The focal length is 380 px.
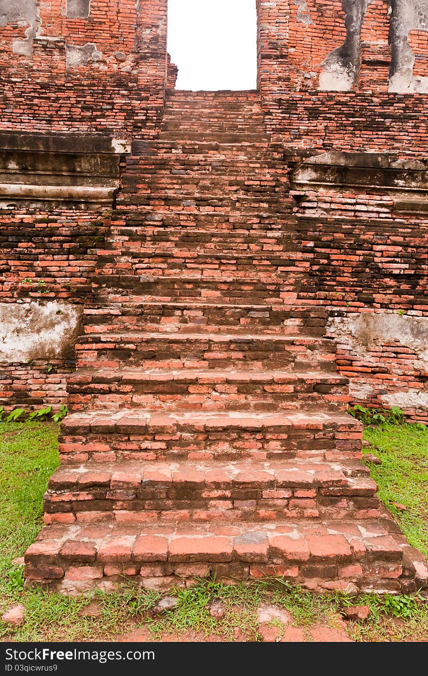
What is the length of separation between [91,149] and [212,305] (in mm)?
2345

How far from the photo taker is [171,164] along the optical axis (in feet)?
16.2

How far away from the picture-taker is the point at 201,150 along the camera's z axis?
17.1ft

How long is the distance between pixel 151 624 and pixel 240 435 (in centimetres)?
122

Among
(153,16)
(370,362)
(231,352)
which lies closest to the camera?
(231,352)

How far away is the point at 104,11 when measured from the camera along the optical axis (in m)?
6.29

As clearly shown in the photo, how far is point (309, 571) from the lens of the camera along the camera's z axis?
2.13m

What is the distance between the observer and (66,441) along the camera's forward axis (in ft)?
8.74

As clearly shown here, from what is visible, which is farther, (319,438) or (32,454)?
(32,454)

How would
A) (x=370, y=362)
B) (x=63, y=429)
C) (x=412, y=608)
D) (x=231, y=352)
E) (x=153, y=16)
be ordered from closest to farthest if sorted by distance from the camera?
(x=412, y=608) < (x=63, y=429) < (x=231, y=352) < (x=370, y=362) < (x=153, y=16)

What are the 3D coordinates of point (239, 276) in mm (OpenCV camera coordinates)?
(264, -637, 3975)

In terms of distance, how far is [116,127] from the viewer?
5941 millimetres

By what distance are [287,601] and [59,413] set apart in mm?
3184

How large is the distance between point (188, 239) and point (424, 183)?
2.92m

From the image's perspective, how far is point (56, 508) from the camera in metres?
2.38

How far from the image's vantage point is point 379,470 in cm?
343

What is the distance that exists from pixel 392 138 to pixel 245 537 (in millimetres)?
6349

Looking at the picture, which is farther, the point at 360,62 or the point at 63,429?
the point at 360,62

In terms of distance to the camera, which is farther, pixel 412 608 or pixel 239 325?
pixel 239 325

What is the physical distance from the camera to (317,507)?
249 centimetres

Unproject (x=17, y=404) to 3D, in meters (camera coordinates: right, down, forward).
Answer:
(-2.22, 0.75, 4.34)

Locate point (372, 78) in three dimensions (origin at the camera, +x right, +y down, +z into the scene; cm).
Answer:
(262, -428, 633)

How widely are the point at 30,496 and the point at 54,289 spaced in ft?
7.61
